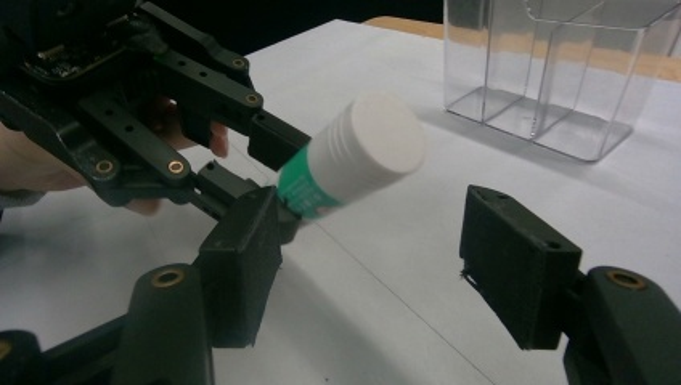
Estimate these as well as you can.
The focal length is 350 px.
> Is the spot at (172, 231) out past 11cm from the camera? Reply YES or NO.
YES.
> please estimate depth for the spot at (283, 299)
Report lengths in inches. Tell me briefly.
The distance from the camera to the spot at (283, 299) is 7.6in.
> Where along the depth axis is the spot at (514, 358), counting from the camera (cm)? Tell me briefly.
The distance from the camera to the spot at (514, 358) is 14.9cm.
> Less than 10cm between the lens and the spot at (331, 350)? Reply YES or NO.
NO.
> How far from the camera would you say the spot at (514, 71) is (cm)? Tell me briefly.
The z-distance from the camera to the spot at (514, 71) is 23.4cm.
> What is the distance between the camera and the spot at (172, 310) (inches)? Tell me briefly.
From the viewpoint of this photo, the spot at (172, 310) is 2.3in away.
